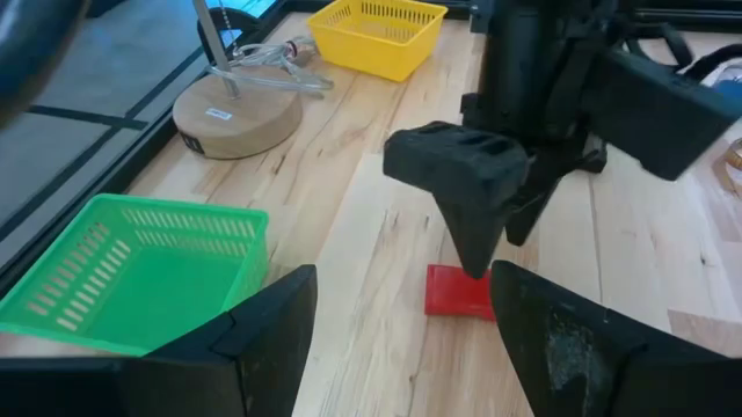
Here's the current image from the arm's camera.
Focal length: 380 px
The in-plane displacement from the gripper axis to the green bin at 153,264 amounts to 19.9 cm left and 9.6 cm down.
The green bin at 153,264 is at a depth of 31.9 cm.
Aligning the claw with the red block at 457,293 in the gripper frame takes 5.0 cm right and 9.2 cm down.
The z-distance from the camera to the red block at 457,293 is 27.0 cm.
